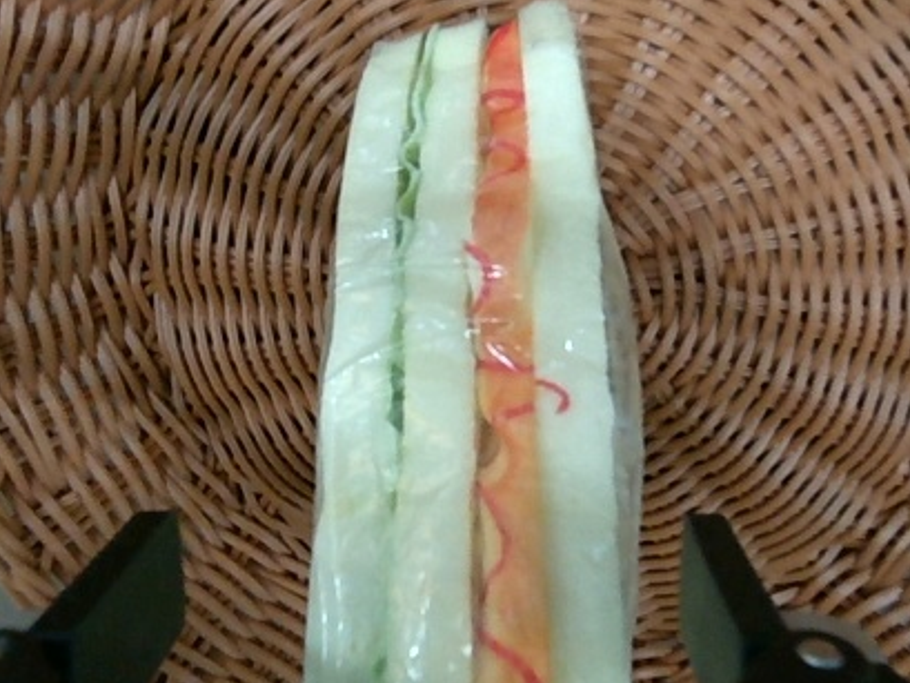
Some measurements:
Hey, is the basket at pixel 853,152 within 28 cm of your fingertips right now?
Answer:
Yep
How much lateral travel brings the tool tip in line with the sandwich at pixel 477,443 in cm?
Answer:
Right by 0.8 cm
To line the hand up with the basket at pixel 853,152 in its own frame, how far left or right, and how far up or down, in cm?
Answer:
Right by 9.5 cm, up by 6.8 cm
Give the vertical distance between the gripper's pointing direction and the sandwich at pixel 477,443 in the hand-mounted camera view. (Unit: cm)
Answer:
Up by 2.6 cm
